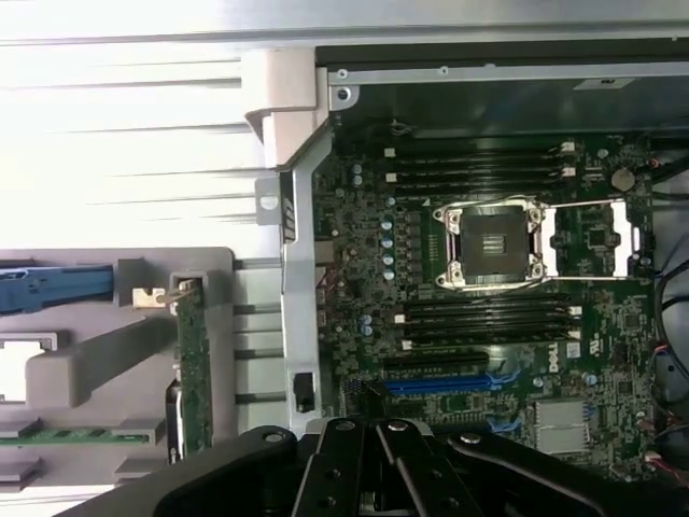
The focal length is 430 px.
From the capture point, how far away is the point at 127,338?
0.306 metres

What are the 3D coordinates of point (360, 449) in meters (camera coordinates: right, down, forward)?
(0.004, 0.042, 0.095)

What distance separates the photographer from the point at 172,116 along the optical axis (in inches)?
14.59

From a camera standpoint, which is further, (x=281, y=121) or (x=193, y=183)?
(x=193, y=183)

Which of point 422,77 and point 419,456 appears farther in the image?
point 422,77

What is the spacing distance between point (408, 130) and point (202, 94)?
0.612 feet

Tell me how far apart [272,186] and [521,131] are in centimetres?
23.4

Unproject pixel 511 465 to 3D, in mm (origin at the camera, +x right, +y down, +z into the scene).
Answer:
(36, 43, 90)

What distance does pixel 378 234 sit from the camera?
0.357m

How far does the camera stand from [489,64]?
207mm

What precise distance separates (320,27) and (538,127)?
205 mm

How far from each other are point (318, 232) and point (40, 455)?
0.312 m

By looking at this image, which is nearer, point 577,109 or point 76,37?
point 577,109

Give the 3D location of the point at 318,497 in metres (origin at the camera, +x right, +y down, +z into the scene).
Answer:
(-0.005, 0.042, 0.075)

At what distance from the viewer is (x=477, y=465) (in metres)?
0.095

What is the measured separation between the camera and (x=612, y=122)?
33.0 centimetres

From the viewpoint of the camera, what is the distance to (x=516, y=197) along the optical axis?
35.6 cm

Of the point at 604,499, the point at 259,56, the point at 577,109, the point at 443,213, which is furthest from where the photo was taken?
the point at 443,213

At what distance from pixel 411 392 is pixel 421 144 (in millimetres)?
207

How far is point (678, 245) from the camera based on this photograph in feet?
1.223

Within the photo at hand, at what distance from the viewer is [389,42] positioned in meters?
0.371

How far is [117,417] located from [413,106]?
1.156ft

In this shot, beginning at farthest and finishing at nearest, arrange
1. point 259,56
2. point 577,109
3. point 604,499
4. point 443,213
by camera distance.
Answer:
1. point 443,213
2. point 577,109
3. point 259,56
4. point 604,499
